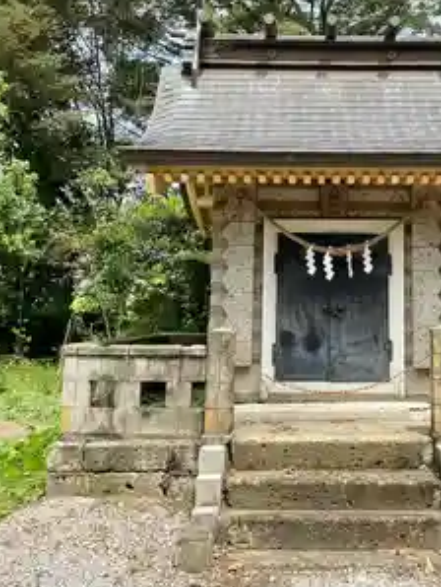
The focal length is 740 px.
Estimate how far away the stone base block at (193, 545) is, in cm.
536.7
